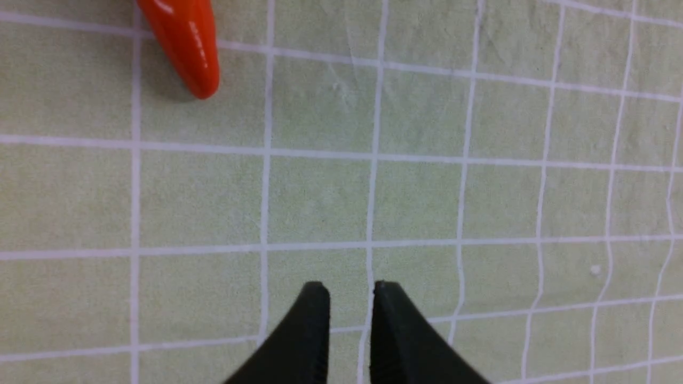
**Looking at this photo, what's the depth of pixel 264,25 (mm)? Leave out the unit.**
186

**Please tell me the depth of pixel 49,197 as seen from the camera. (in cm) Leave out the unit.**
16.7

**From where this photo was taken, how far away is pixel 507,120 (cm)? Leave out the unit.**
23.4

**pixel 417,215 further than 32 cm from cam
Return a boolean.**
false

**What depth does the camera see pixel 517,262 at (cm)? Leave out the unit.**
24.7

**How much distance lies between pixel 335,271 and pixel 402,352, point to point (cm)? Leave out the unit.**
12.9

